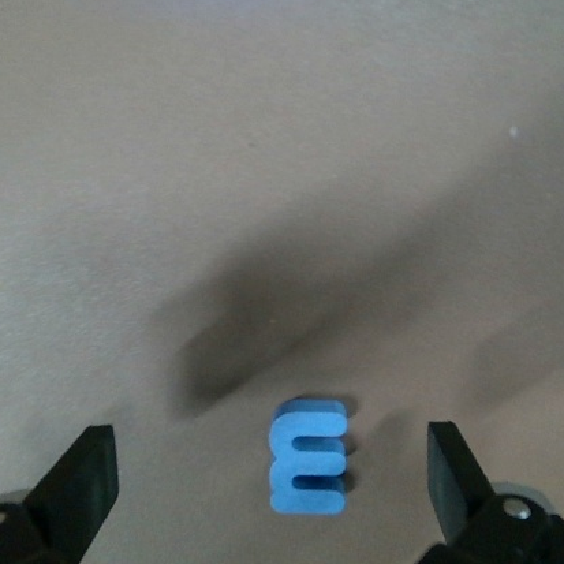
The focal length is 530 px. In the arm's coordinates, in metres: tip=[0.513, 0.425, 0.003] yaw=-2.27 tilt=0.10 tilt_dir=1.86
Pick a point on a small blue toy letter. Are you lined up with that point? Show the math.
Small blue toy letter: pixel (309, 464)
Going straight down, the gripper lands at: (272, 429)
Offset right in the image ≈ 0.010 m
Offset up in the image ≈ -0.012 m
Image right, in the arm's axes = (cos(yaw), sin(yaw)) = (cos(-2.27), sin(-2.27)) = (-0.644, -0.765)
Image up, in the arm's axes = (-sin(yaw), cos(yaw)) = (0.765, -0.644)
Move = offset right * image right + offset up * image up = 0.010 * (-0.644, -0.765) + (-0.012) * (0.765, -0.644) = (-0.016, 0.000) m
Goal = tip + move = (0.513, 0.425) + (-0.016, 0.000) = (0.497, 0.425) m
Length of the move = sqrt((-0.016)^2 + 0.000^2) = 0.016 m
Lined up (within 0.02 m)? 0.016 < 0.02, so yes
